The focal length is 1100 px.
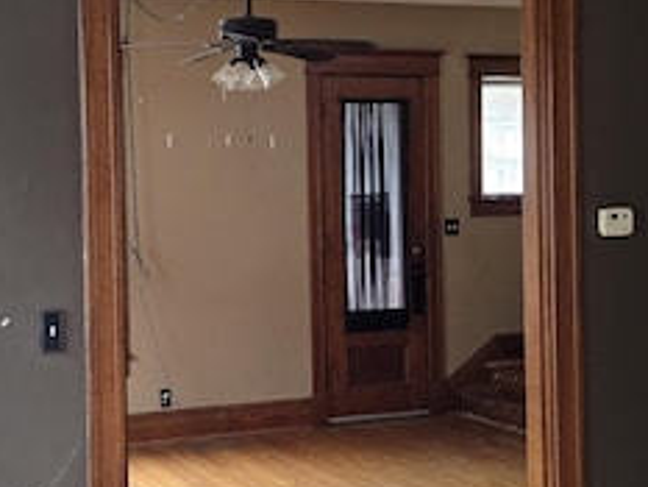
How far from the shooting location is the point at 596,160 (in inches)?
150

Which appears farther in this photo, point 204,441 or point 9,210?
point 204,441

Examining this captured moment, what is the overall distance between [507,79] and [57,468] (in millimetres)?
6063

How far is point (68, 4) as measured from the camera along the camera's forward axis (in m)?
2.93

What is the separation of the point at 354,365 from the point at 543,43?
434 centimetres

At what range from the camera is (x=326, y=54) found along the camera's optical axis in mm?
5582

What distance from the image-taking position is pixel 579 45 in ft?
12.3

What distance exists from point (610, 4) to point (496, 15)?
14.9 ft

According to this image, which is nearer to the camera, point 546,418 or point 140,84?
point 546,418

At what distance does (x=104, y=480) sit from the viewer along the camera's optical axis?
117 inches

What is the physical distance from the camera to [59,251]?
2931 mm

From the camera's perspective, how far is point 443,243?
26.7 ft

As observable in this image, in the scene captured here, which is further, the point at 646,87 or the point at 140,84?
the point at 140,84

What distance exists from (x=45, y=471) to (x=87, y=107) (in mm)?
1004

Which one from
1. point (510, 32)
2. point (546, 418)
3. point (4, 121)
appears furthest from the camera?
point (510, 32)

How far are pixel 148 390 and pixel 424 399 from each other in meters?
2.10

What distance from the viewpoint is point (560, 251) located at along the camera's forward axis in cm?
374

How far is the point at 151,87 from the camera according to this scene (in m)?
7.02

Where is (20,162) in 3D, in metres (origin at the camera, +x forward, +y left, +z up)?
(2.88, 0.82, 0.22)

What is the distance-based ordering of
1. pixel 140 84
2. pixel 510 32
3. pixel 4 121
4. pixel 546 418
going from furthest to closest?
pixel 510 32, pixel 140 84, pixel 546 418, pixel 4 121

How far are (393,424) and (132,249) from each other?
2240 mm

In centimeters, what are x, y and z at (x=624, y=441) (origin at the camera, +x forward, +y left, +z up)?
(386, -99, -66)

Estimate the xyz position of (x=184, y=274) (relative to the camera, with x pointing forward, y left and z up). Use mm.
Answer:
(7145, 918, -201)
